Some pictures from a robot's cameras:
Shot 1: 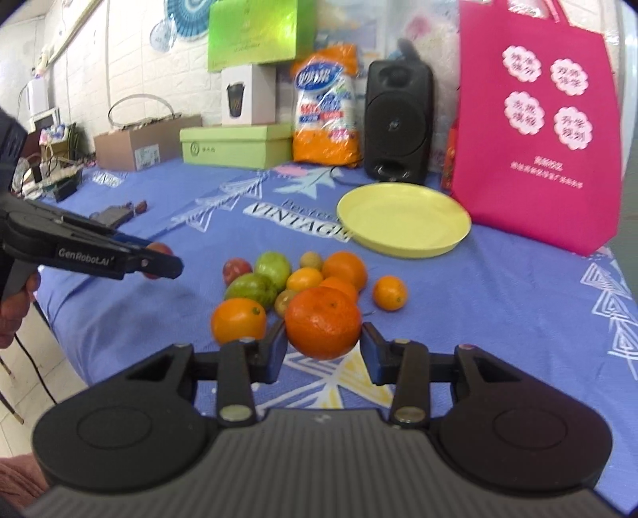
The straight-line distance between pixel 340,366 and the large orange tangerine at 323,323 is 9.6 centimetres.
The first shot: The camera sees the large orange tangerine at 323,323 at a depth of 12.3 centimetres.
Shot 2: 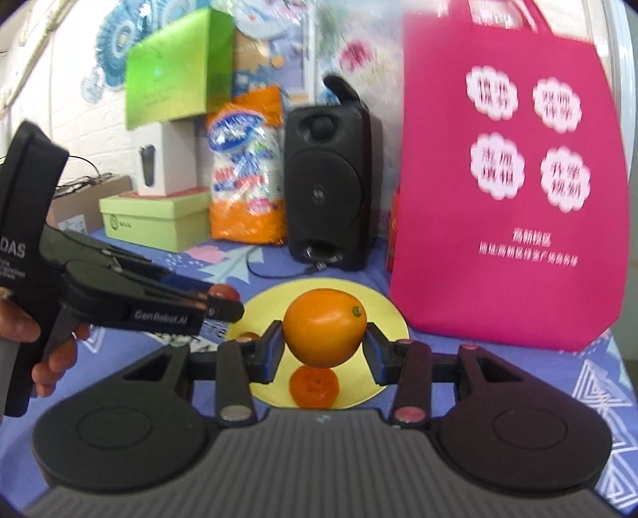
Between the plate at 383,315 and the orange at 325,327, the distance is 21.8 centimetres.
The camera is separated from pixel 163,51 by 42.6 centimetres.
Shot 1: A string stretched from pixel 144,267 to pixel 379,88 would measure 47.8 centimetres.
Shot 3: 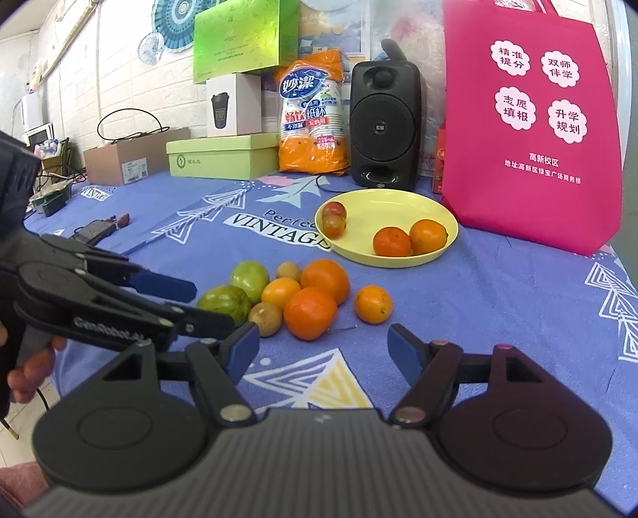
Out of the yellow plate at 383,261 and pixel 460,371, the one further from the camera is the yellow plate at 383,261.
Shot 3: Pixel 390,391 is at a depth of 17.3 centimetres.
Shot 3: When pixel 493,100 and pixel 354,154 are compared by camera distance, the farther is pixel 354,154.
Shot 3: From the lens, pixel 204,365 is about 7.4 centimetres away.
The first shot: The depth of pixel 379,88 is 46.6 centimetres.
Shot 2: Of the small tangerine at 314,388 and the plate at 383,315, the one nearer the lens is the small tangerine.
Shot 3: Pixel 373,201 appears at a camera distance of 45.1 centimetres.
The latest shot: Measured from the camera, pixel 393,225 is 39.3 centimetres away.
